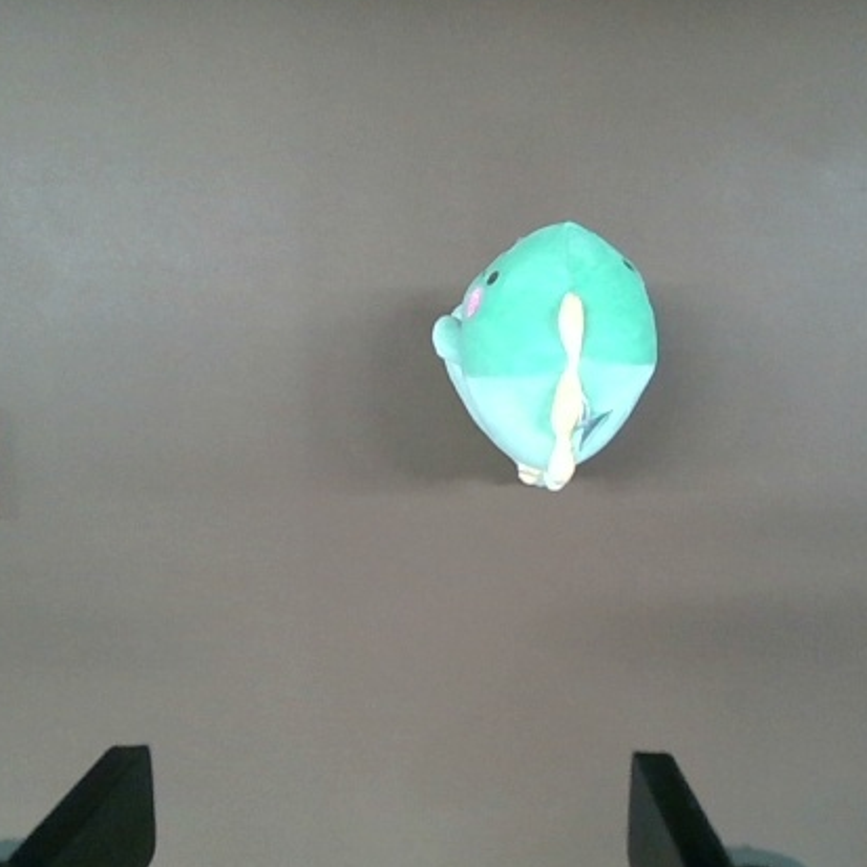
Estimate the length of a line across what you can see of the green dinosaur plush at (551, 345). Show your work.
Actual size: about 10.9 cm
Endpoints: (479, 273), (626, 420)
Size in the image = sqrt((626 - 479)^2 + (420 - 273)^2) = 208 px
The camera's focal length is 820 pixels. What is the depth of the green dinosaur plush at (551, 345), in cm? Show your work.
Depth = focal length * actual size / size in the image = 820 * 10.9 / 208 = 43.0 cm
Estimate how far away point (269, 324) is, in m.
0.573
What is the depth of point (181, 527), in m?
0.600
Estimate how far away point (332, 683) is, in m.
0.619
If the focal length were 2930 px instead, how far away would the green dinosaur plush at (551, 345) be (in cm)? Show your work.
Depth = focal length * actual size / size in the image = 2930 * 10.9 / 208 = 153.5 cm
